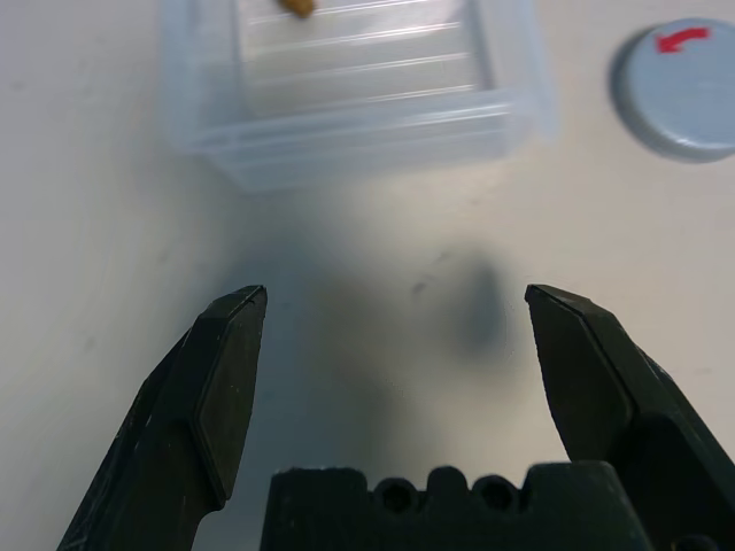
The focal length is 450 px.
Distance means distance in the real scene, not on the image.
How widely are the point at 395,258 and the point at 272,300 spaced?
0.152 feet

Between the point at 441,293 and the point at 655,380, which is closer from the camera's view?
the point at 655,380

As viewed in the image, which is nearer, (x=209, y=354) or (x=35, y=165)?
(x=209, y=354)

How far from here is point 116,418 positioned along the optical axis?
155mm

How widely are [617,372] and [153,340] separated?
0.473ft

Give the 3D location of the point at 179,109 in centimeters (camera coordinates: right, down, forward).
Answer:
(-7.3, -6.8, 18.3)

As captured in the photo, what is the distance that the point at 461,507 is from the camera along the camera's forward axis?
6.0 cm

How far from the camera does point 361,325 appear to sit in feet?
0.517

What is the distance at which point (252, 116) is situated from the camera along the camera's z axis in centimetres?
18.0

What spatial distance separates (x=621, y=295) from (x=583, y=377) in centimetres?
7.3

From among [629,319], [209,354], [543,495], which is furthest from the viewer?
[629,319]

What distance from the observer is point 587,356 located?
0.094m

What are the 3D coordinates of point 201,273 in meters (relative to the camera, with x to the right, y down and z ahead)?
(-0.058, -0.001, 0.166)

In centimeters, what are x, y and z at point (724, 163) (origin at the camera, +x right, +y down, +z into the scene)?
(13.2, -4.1, 16.1)

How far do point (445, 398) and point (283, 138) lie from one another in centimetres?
11.4

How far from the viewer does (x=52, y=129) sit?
0.609 ft

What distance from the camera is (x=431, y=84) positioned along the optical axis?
178 mm

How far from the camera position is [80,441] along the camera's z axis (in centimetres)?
15.4

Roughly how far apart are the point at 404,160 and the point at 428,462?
0.107m

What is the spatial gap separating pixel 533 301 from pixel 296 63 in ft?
0.439

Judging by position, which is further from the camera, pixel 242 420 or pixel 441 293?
pixel 441 293

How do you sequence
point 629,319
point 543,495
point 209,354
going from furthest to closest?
point 629,319, point 209,354, point 543,495

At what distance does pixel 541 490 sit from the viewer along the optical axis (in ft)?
0.201
